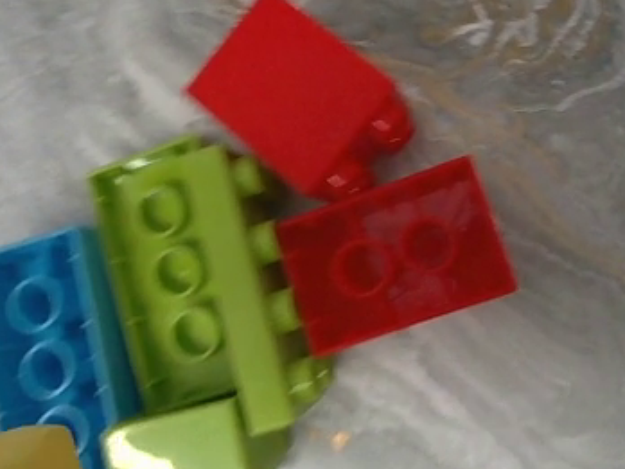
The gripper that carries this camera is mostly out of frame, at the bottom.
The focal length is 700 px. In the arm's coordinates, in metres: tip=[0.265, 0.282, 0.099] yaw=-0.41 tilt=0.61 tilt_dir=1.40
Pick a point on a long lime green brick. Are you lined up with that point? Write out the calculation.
Long lime green brick: pixel (193, 288)
Spot straight below the gripper: (444, 376)
Gap right in the picture ≈ -0.060 m
Gap up in the picture ≈ 0.023 m
Picture right, in the arm's axes = (cos(yaw), sin(yaw)) = (cos(-0.41), sin(-0.41)) = (0.917, -0.399)
Picture up, in the arm's axes = (-sin(yaw), cos(yaw)) = (0.399, 0.917)
Move = gap right * picture right + gap up * picture up = -0.060 * (0.917, -0.399) + 0.023 * (0.399, 0.917) = (-0.046, 0.045) m
Goal = tip + move = (0.265, 0.282) + (-0.046, 0.045) = (0.219, 0.327) m
Length of the move = sqrt((-0.046)^2 + 0.045^2) = 0.064 m
Lined up (within 0.02 m)? 0.064 >= 0.02, so no
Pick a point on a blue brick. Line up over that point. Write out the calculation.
Blue brick: pixel (40, 331)
Spot straight below the gripper: (444, 376)
Gap right in the picture ≈ -0.098 m
Gap up in the picture ≈ 0.013 m
Picture right, in the arm's axes = (cos(yaw), sin(yaw)) = (cos(-0.41), sin(-0.41)) = (0.917, -0.399)
Picture up, in the arm's axes = (-sin(yaw), cos(yaw)) = (0.399, 0.917)
Move = gap right * picture right + gap up * picture up = -0.098 * (0.917, -0.399) + 0.013 * (0.399, 0.917) = (-0.085, 0.051) m
Goal = tip + move = (0.265, 0.282) + (-0.085, 0.051) = (0.180, 0.333) m
Length of the move = sqrt((-0.085)^2 + 0.051^2) = 0.099 m
Already lined up (within 0.02 m)? 0.099 >= 0.02, so no
